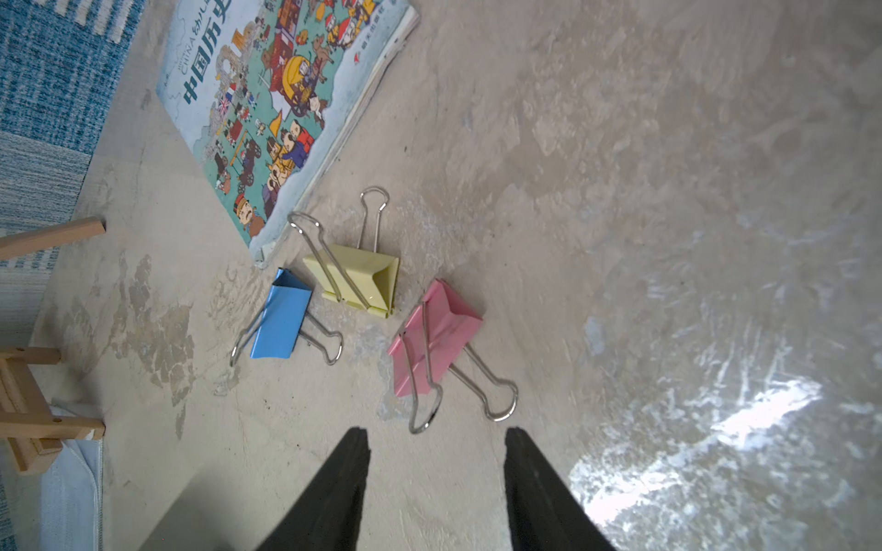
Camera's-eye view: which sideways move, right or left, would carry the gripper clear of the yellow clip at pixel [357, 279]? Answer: right
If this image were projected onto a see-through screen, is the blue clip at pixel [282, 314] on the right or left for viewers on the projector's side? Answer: left
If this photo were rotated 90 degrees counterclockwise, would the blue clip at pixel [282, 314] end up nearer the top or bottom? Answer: bottom
